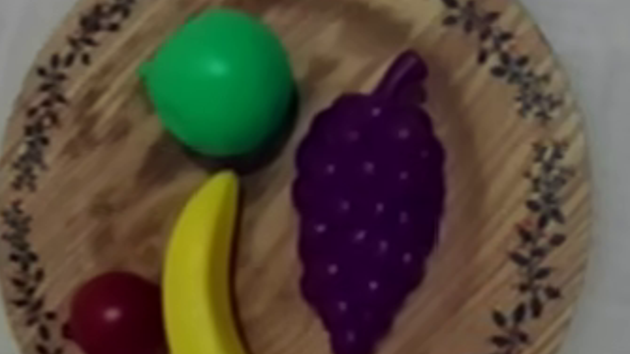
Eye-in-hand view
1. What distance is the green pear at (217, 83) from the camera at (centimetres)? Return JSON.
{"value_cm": 31.0}
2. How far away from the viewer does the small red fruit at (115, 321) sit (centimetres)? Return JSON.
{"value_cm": 33.9}
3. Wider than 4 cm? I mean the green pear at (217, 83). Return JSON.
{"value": true}
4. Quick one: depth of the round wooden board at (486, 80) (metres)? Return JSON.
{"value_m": 0.336}
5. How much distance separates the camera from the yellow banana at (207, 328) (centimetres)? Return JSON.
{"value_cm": 33.3}
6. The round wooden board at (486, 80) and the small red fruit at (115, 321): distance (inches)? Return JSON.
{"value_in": 8.3}
